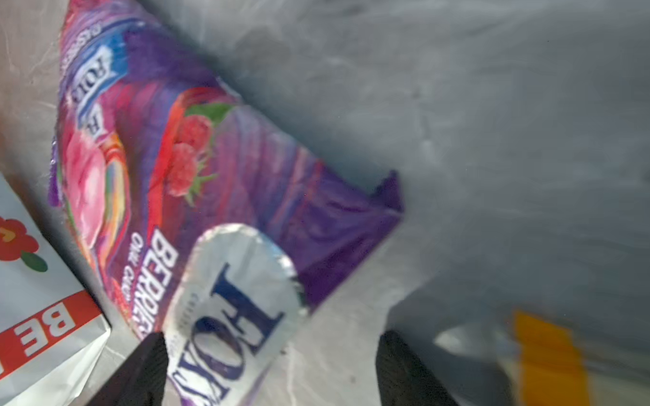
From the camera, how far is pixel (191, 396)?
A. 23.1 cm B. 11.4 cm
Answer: B
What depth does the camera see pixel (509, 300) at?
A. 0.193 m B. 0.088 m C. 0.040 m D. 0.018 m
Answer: B
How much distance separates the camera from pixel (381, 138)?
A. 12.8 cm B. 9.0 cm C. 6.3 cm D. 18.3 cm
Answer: B
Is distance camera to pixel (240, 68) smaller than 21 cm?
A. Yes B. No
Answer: A
